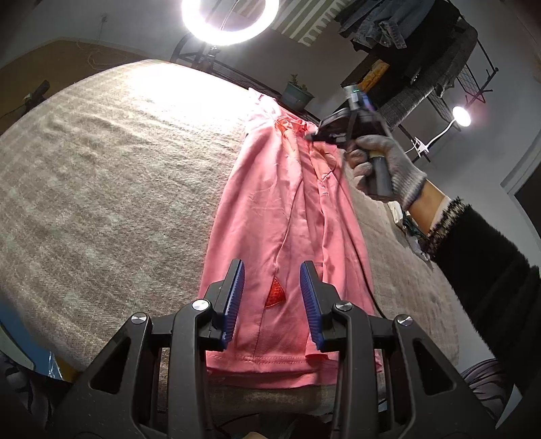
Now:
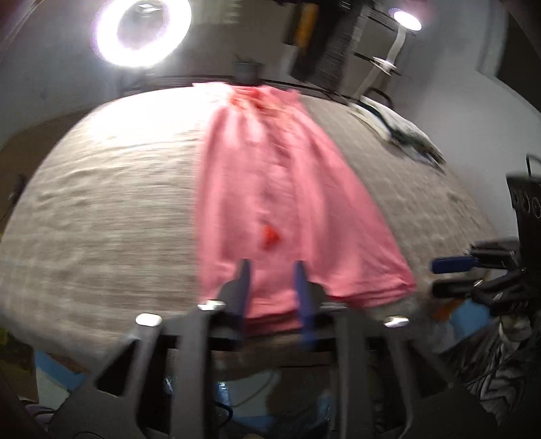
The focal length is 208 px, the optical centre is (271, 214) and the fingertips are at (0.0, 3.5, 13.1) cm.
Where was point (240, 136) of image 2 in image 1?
[276, 168]
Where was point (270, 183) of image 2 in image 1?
[293, 237]
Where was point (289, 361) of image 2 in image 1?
[264, 408]
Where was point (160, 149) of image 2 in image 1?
[190, 141]
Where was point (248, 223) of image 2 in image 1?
[261, 272]
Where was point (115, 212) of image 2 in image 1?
[121, 190]
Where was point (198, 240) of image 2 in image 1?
[202, 267]
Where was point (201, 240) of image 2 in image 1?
[206, 270]
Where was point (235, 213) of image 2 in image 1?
[251, 255]
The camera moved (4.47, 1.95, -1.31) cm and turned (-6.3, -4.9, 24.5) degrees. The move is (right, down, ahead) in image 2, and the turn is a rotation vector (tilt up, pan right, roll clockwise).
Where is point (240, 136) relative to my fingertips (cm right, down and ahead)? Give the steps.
Match in image 1: (276, 168)
Lens distortion: small
Corrected for the turn = (276, 168) rotated by (6.3, 4.9, -24.5) degrees = (269, 142)
Shift in x = 269 - 240 = 29 px
Pixels from centre = 269 - 271 = -2 px
Depth = (focal length × move right - pixels from centre × move ahead) / shift = (208 × 4.47 - (-2) × (-1.31)) / 29 = (929.76 - 2.62) / 29 = 927.14 / 29 = 32.0 cm
Right of the camera ≈ -5.0 cm
Down from the camera ≈ -12.7 cm
From the fingertips = (right, down, depth) - fingertips = (-5.0, -12.7, 32.0) - (0.0, 3.5, 13.1) = (-5.0, -16.2, 18.9) cm
Between the fingers? no
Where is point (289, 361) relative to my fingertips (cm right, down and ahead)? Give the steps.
Match in image 1: (264, 408)
Lens distortion: too large to triangulate
Estimated depth ≈ 13.0 cm
Right of the camera ≈ 1.4 cm
Down from the camera ≈ 11.3 cm
From the fingertips = (right, down, depth) - fingertips = (1.4, 11.3, 13.0) - (0.0, 3.5, 13.1) = (1.4, 7.8, -0.1) cm
Between the fingers? no
